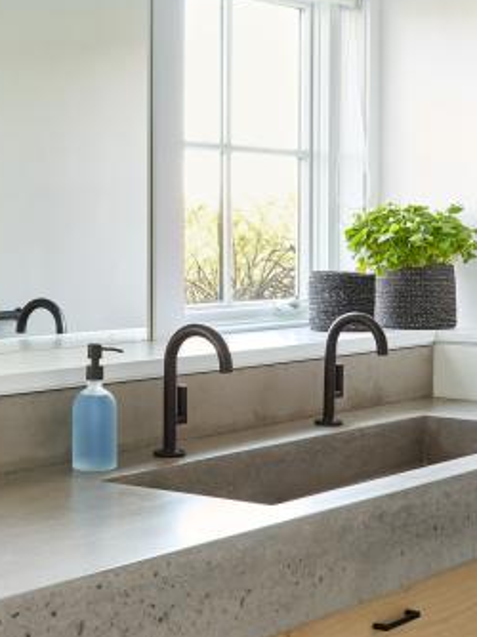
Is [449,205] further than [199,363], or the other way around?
[449,205]

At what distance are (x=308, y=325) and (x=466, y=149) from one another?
0.61 metres

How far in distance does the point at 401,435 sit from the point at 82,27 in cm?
115

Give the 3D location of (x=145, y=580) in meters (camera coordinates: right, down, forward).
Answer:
(-0.12, 0.33, 1.84)

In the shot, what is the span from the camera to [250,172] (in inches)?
141

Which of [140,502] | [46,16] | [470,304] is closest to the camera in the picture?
[140,502]

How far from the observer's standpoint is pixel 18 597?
1.66 metres

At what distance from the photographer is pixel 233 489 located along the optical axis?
2.77 metres

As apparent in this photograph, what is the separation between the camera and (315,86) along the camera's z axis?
12.5 ft

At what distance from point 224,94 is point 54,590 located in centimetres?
198

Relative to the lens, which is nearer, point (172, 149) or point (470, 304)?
point (172, 149)

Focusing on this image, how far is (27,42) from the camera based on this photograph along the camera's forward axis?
282 cm

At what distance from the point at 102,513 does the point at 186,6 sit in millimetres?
1526

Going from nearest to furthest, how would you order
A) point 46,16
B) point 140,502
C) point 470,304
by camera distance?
point 140,502, point 46,16, point 470,304

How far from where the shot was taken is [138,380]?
2763 millimetres

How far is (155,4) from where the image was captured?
3113mm

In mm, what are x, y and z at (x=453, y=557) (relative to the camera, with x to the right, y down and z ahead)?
(360, 401, 2497)

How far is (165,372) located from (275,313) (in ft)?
3.27

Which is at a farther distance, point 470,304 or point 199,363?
point 470,304

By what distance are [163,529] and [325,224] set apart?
6.24 ft

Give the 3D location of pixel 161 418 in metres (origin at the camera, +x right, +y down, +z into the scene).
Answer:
(-0.15, 0.19, 2.81)

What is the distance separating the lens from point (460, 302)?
3.77m

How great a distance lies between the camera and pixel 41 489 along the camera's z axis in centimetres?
235
